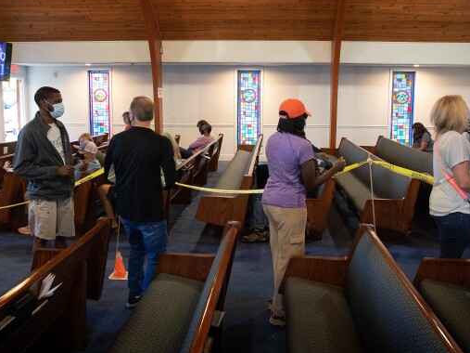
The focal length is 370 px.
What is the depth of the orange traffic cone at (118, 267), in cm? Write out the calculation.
Opposite edges: (119, 250), (110, 279)
Actual size ~ 23.9 cm
Size in pixels = sqrt((119 - 110)**2 + (279 - 250)**2) = 30 px
Depth = focal length * actual size / size in pixels = 370 * 23.9 / 30 = 294.8 cm
